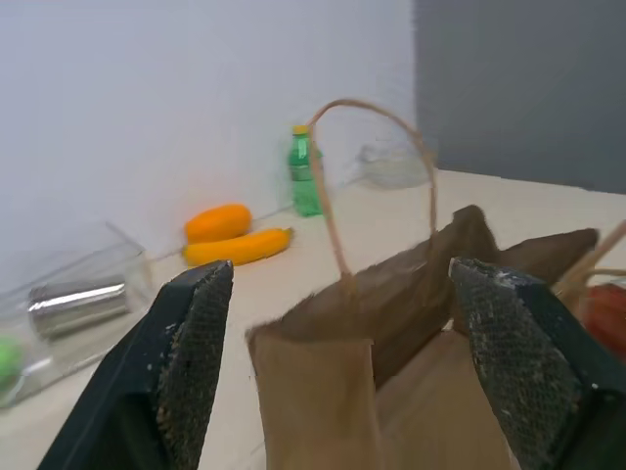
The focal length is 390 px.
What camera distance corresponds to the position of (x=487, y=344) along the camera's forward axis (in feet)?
0.278

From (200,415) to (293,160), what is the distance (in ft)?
1.999

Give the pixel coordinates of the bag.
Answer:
(391, 324)

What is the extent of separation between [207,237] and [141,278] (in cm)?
11.4

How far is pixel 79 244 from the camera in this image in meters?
0.528

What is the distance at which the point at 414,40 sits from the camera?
848 mm

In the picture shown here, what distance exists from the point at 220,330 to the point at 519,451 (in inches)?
2.66

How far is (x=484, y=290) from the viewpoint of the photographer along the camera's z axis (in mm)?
86

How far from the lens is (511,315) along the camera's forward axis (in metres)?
0.074

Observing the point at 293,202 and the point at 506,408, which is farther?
the point at 293,202

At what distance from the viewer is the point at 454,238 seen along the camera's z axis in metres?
0.267

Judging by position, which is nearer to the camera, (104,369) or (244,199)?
(104,369)

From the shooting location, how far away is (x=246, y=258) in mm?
558

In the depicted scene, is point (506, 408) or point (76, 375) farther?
point (76, 375)

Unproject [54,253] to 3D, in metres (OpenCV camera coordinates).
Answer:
(-0.344, 0.021, 0.510)

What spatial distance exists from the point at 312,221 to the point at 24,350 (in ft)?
1.418

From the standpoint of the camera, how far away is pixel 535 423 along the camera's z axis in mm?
69

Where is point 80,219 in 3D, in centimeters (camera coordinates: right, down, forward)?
(-31.6, -2.4, 52.2)
